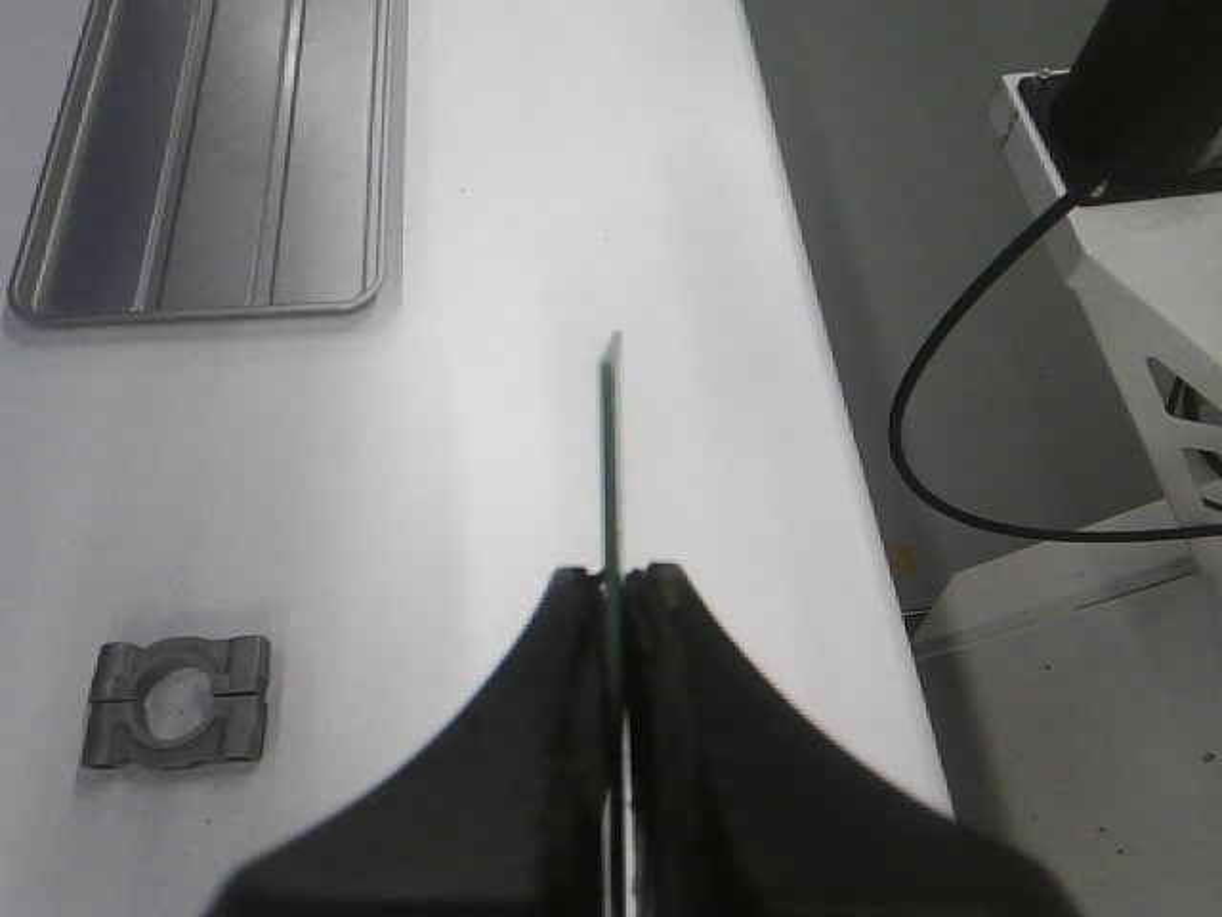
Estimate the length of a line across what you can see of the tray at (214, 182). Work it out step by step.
True size ≈ 14.3 cm
Edge pixels: (46, 162), (386, 162)
Apparent size = 386 - 46 = 340 px
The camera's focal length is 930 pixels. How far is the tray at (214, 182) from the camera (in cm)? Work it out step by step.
Distance = focal length * true size / apparent size = 930 * 14.3 / 340 = 39.1 cm
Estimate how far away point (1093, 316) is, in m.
0.440
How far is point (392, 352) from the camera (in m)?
0.378
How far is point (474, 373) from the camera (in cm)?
37.5
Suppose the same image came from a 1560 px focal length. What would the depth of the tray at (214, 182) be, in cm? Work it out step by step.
Distance = focal length * true size / apparent size = 1560 * 14.3 / 340 = 65.6 cm
